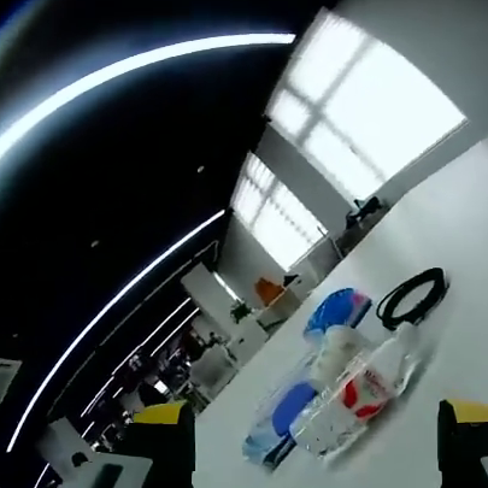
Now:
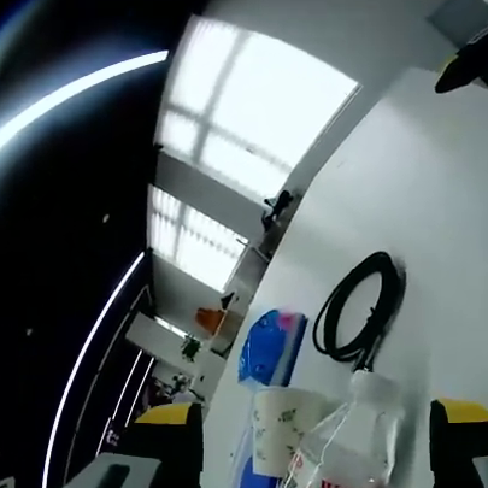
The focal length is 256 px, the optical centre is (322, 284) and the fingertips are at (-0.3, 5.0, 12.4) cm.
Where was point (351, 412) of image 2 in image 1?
[394, 342]
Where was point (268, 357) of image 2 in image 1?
[336, 319]
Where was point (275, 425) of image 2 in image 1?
[337, 351]
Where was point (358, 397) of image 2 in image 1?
[398, 337]
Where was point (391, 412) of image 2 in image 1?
[413, 356]
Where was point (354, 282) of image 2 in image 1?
[415, 283]
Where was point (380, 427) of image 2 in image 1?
[404, 361]
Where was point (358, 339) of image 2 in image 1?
[406, 315]
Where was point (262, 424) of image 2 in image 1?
[328, 347]
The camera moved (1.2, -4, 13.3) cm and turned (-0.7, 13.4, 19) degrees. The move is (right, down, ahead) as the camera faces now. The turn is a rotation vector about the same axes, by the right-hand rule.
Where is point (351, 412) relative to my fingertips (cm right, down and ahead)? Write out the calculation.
Match in image 1: (394, 342)
Lens distortion: too large to triangulate
Depth by eye ≈ 14.9 cm
Right of the camera ≈ 1.8 cm
Down from the camera ≈ 8.2 cm
From the fingertips = (right, down, depth) - fingertips = (1.8, 8.2, 14.9) - (-0.3, 5.0, 12.4) = (2.1, 3.2, 2.5) cm
Is that point where the fingertips would close? no
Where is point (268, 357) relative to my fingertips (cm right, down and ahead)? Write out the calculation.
Match in image 1: (336, 319)
Lens distortion: too large to triangulate
Depth by eye ≈ 37.3 cm
Right of the camera ≈ -8.3 cm
Down from the camera ≈ 11.0 cm
From the fingertips = (right, down, depth) - fingertips = (-8.3, 11.0, 37.3) - (-0.3, 5.0, 12.4) = (-8.0, 6.0, 24.9) cm
Is that point where the fingertips would close? no
